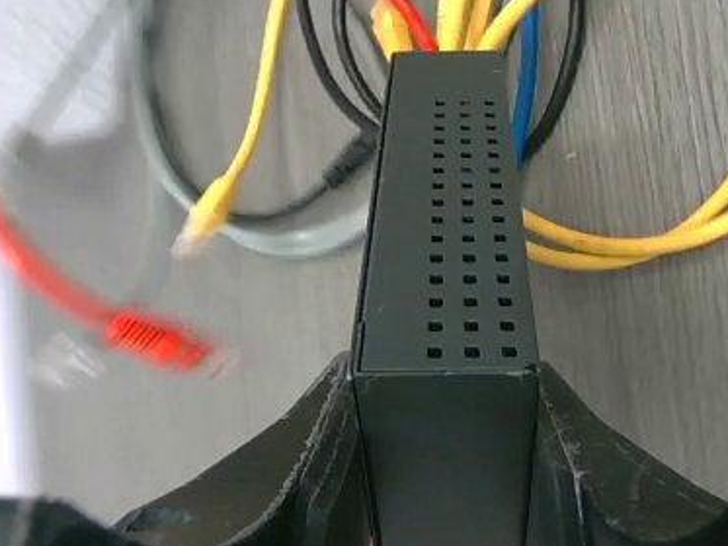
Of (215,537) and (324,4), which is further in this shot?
(324,4)

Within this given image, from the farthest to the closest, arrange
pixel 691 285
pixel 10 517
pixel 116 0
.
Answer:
pixel 116 0 > pixel 691 285 > pixel 10 517

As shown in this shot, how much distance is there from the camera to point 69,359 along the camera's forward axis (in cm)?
56.2

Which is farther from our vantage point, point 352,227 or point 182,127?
point 182,127

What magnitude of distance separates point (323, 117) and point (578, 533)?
30.9 cm

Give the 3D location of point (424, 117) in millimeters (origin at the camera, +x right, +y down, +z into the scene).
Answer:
(12, -31, 156)

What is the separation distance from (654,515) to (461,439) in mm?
43

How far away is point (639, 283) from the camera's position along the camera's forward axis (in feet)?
0.813

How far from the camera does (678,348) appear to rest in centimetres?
23.8

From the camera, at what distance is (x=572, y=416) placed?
0.107 metres

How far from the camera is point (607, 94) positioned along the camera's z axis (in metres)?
0.255

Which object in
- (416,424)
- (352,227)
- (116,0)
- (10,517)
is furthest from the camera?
(116,0)

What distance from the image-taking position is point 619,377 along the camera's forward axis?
0.834ft

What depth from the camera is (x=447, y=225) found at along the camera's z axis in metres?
0.129

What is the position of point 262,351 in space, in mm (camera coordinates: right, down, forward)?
(-51, 41, 402)

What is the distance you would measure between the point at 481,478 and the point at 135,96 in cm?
41.0

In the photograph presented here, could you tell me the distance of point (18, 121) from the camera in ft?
1.513

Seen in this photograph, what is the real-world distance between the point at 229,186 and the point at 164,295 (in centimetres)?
9.6

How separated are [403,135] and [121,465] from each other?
1.386 feet

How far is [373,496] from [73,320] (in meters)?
0.482

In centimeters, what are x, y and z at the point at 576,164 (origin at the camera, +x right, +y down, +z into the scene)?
(7.5, -3.8, 26.5)

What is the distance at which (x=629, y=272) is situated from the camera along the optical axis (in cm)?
25.1

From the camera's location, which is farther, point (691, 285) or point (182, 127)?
point (182, 127)
